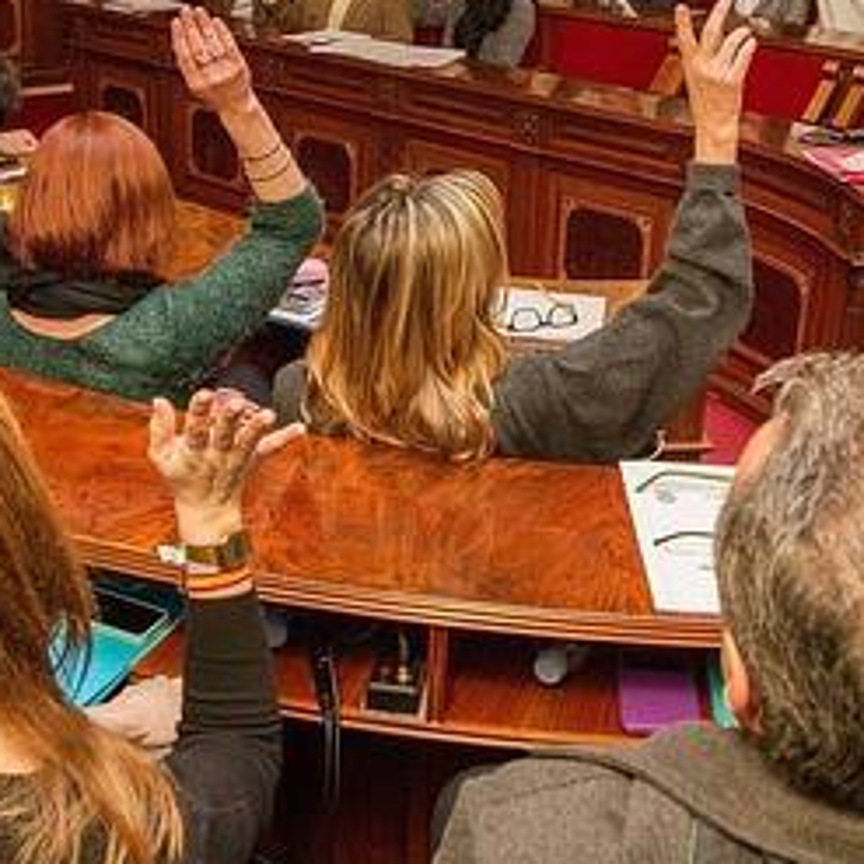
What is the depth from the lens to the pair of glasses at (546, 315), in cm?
335.4
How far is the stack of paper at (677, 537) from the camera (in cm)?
203.0
